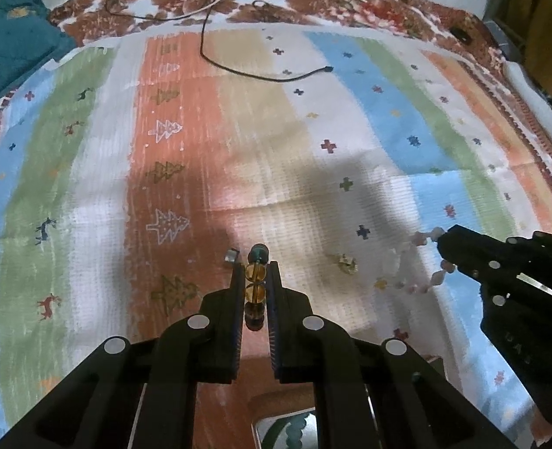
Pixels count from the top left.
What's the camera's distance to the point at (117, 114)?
29.1 cm.

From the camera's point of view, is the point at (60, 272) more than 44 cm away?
No.

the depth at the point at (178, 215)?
24.6 cm.

